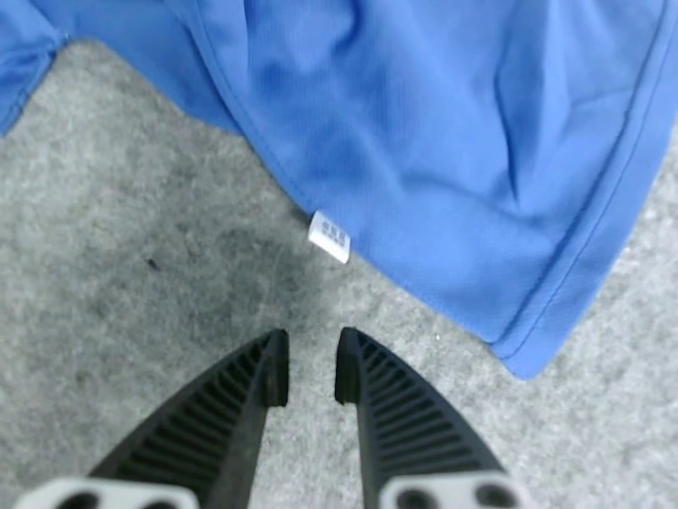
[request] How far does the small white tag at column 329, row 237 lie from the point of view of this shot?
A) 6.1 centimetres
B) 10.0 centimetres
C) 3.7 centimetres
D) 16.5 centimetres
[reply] D) 16.5 centimetres
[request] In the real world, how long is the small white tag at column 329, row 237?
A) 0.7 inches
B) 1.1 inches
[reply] A) 0.7 inches
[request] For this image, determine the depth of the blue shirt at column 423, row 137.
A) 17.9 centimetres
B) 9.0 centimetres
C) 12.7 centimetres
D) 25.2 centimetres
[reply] A) 17.9 centimetres
